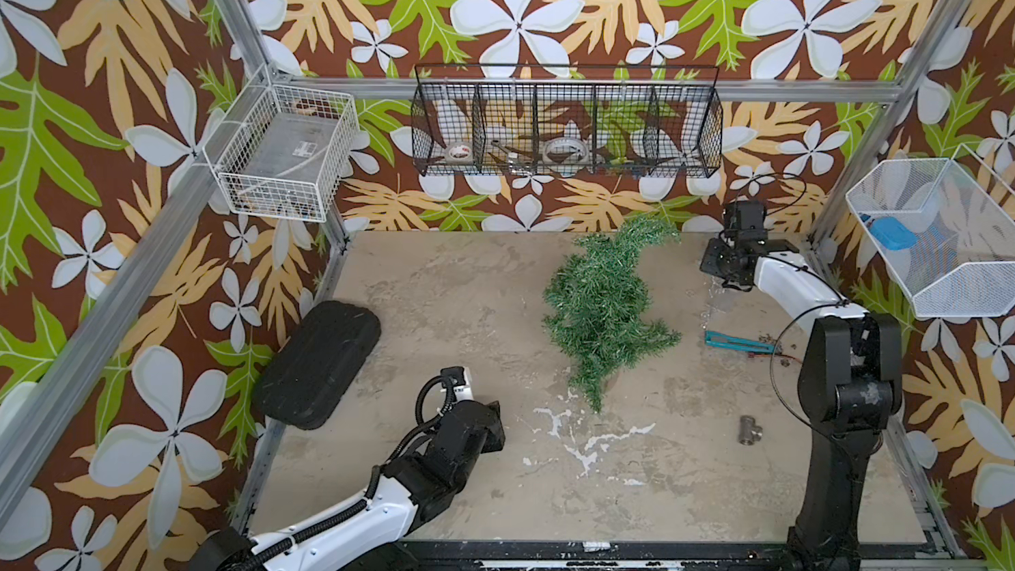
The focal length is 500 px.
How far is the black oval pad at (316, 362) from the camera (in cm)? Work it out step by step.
Edges: (281, 340), (350, 385)
Actual span ~ 16.4 cm
Span in the image = sqrt((350 - 281)**2 + (385 - 340)**2) = 82 px
Distance = focal length * actual span / span in the image = 500 * 16.4 / 82 = 100.0 cm
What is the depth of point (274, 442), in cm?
95.2
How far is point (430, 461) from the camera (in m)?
0.669
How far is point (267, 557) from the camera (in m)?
0.451
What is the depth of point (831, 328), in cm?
57.0
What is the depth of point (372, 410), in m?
0.950
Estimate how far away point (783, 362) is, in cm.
101.5
